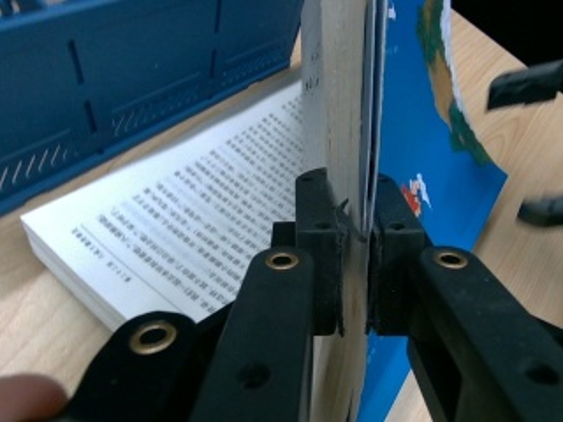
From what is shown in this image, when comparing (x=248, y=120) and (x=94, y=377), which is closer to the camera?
(x=94, y=377)

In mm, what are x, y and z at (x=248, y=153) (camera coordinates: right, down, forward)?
(-21, -38, 254)

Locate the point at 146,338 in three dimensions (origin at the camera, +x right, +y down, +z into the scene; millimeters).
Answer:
(-22, 21, 64)

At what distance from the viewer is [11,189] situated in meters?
0.21

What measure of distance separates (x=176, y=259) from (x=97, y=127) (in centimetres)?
8.5

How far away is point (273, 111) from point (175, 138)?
0.07 metres

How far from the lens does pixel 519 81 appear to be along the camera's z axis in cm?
20.8

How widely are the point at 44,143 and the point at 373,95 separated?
0.598 feet

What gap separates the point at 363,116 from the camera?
3.33 inches

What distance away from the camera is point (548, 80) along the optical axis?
0.20 metres

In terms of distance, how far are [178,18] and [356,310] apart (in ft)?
0.59

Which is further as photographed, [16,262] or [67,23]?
[16,262]

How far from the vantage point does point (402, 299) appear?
0.278 ft

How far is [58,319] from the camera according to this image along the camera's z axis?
0.625 feet

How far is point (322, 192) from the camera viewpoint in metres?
0.10

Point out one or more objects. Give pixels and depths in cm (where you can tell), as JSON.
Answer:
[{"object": "rack", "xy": [74, 87], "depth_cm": 18.9}, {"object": "raised cover", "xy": [446, 174]}, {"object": "printed page", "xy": [206, 203], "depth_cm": 23.1}]

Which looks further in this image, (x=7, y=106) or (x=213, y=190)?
(x=213, y=190)

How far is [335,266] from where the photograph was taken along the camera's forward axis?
3.31 inches
